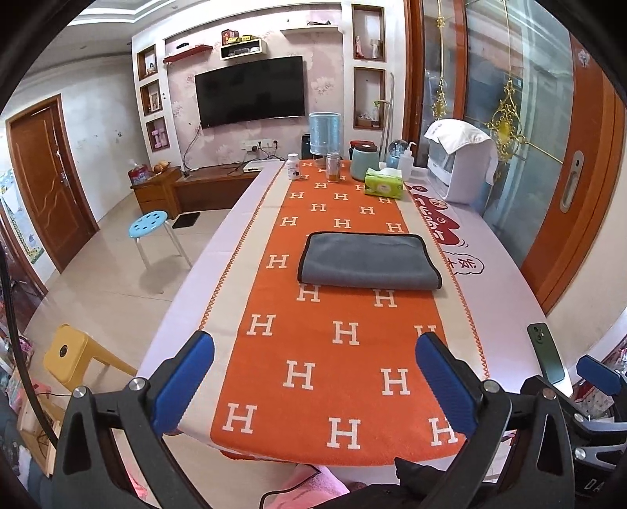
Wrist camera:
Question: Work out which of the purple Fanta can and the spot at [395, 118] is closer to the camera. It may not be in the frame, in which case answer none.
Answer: none

Question: Locate a white appliance with one point. It may not be in the frame, in which case answer none.
Answer: [461, 165]

Question: How long would a straight line from the orange H-patterned runner at [345, 364] to the spot at [336, 84] be? Use meters. Just the number. It may not be in the frame, in which case answer none.
Answer: 2.334

Question: Where in the image do you see the green tissue box, and how far from the camera (in meters)? It may not be in the frame, in which case answer none.
Answer: [384, 186], 0.758 meters

Question: Point to the blue stool. It may not be in the frame, in which case answer none.
Answer: [149, 221]

